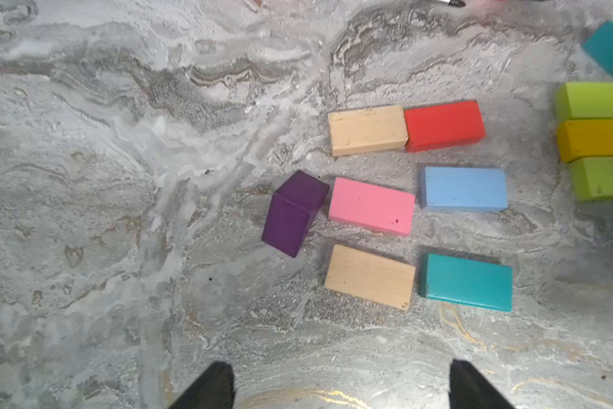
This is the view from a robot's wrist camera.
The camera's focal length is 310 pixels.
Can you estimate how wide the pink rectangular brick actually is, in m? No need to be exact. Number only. 0.03
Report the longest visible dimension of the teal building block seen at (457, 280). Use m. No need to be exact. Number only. 0.06
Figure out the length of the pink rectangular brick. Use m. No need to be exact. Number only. 0.06
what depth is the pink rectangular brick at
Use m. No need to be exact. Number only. 0.22
